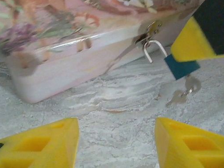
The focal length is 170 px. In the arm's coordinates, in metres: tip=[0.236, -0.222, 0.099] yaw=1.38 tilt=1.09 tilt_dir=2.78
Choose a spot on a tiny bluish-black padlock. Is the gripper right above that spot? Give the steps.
Tiny bluish-black padlock: pixel (181, 66)
Where the gripper would land: (87, 151)
Gap right in the image: about 0.068 m
Gap up in the image: about 0.063 m
Image right, in the arm's axes = (cos(yaw), sin(yaw)) = (cos(1.38), sin(1.38)) = (0.190, 0.982)
Image up, in the arm's axes = (-sin(yaw), cos(yaw)) = (-0.982, 0.190)
Move = gap right * image right + gap up * image up = 0.068 * (0.190, 0.982) + 0.063 * (-0.982, 0.190) = (-0.049, 0.079) m
New position = tip + move = (0.236, -0.222) + (-0.049, 0.079) = (0.187, -0.143) m
Distance to move = sqrt((-0.049)^2 + 0.079^2) = 0.093 m
Lined up (within 0.02 m)? 0.093 >= 0.02, so no
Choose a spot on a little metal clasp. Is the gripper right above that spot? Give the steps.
Little metal clasp: pixel (152, 28)
Where the gripper would land: (87, 151)
Gap right in the image: about 0.040 m
Gap up in the image: about 0.097 m
Image right, in the arm's axes = (cos(yaw), sin(yaw)) = (cos(1.38), sin(1.38)) = (0.190, 0.982)
Image up, in the arm's axes = (-sin(yaw), cos(yaw)) = (-0.982, 0.190)
Move = gap right * image right + gap up * image up = 0.040 * (0.190, 0.982) + 0.097 * (-0.982, 0.190) = (-0.088, 0.058) m
New position = tip + move = (0.236, -0.222) + (-0.088, 0.058) = (0.148, -0.164) m
Distance to move = sqrt((-0.088)^2 + 0.058^2) = 0.105 m
Lined up (within 0.02 m)? 0.105 >= 0.02, so no
